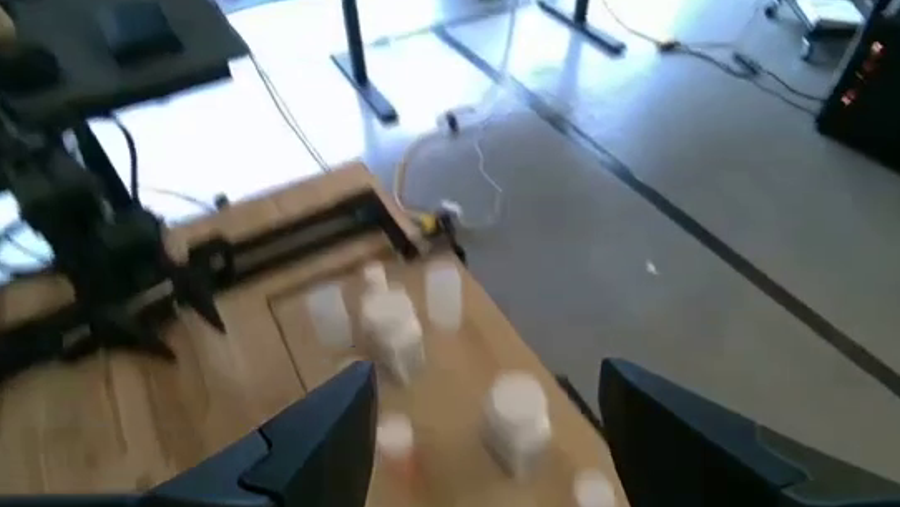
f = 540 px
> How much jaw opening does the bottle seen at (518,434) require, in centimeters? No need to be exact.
5 centimeters
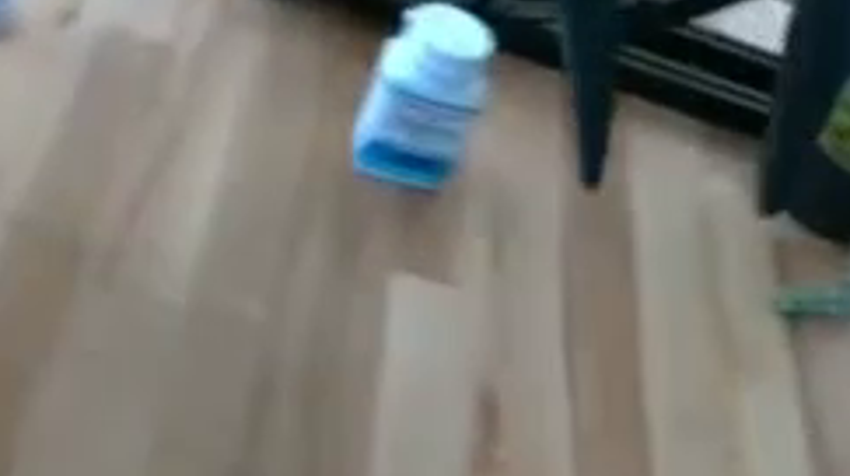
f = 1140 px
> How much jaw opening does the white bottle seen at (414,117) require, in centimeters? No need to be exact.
5 centimeters
